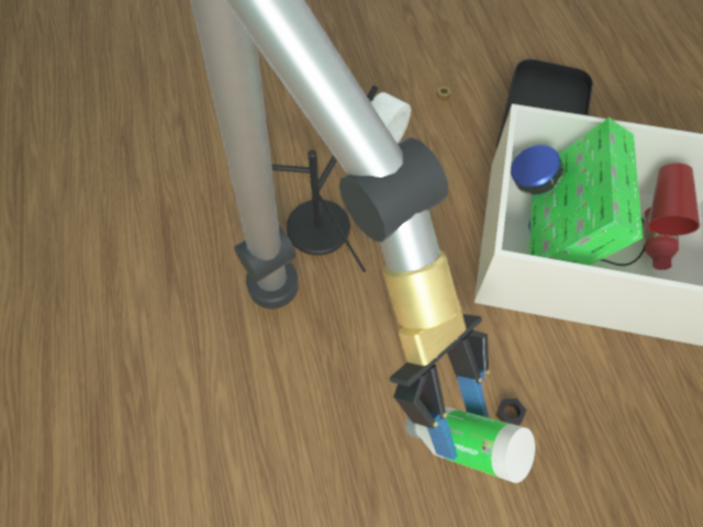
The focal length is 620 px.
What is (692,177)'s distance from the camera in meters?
1.029

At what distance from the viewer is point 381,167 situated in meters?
0.521

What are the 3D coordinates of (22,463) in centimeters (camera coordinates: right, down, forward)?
(-49.7, 30.3, 93.1)

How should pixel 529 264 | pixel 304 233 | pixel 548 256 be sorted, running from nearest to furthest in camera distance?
1. pixel 529 264
2. pixel 548 256
3. pixel 304 233

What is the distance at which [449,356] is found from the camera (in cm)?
64.3

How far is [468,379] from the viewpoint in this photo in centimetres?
64.1

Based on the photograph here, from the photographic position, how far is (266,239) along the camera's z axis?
0.877m

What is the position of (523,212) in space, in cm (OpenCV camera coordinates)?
(31.9, -9.5, 114.6)

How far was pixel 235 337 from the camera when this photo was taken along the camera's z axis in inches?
40.52

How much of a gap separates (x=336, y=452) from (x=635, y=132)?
2.363 feet

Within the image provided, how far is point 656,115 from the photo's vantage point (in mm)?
1263

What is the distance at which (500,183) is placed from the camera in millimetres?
1005

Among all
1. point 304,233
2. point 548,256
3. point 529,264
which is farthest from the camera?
point 304,233

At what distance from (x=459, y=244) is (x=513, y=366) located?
0.240 meters

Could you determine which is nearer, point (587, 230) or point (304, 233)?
point (587, 230)

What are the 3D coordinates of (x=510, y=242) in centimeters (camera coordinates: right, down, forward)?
(28.7, -3.9, 111.5)

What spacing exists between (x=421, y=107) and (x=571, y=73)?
333mm

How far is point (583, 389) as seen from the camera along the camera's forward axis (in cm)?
98.9

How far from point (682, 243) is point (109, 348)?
1019mm

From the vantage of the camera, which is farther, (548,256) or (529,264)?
(548,256)

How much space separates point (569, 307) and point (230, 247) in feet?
1.945

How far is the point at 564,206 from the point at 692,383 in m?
0.351

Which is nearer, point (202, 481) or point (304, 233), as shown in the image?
point (202, 481)
